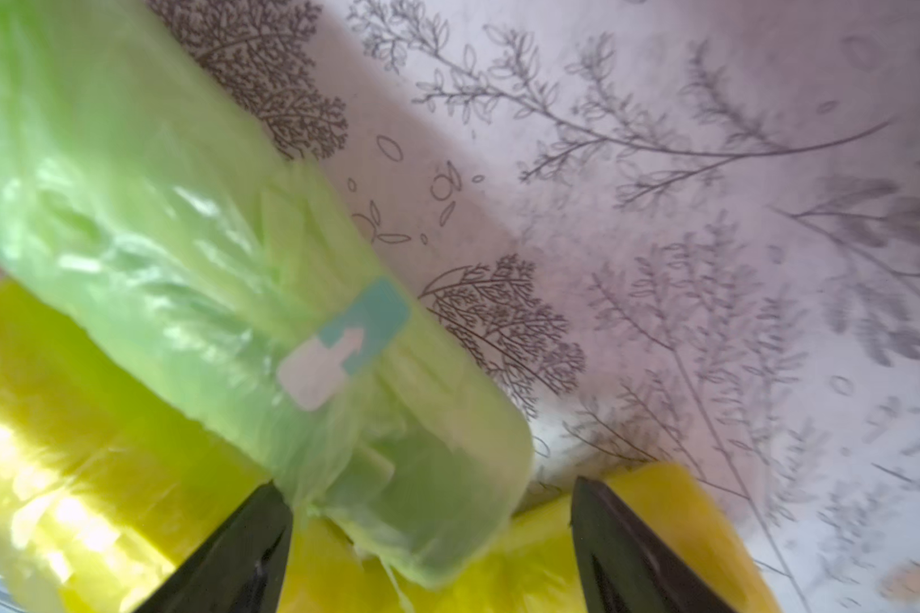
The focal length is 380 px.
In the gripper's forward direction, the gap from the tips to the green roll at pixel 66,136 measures 0.006 m.
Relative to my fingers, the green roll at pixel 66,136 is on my left.
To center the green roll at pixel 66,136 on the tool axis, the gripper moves 0.063 m to the left and 0.081 m up.
